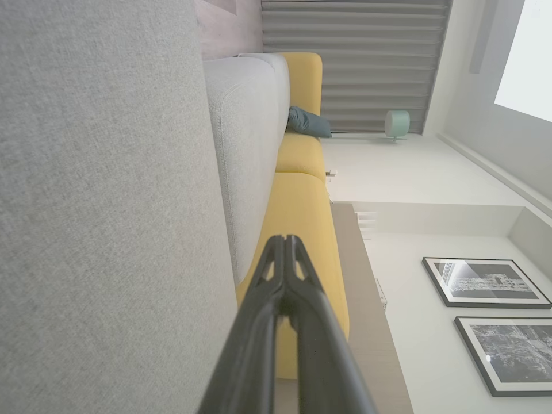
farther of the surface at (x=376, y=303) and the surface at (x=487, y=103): the surface at (x=487, y=103)
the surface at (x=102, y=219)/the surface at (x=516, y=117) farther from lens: the surface at (x=516, y=117)
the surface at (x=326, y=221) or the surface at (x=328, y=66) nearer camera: the surface at (x=326, y=221)
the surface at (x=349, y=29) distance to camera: 310 centimeters
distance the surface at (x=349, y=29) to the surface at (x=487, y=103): 163 centimeters
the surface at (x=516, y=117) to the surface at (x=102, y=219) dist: 317 centimeters
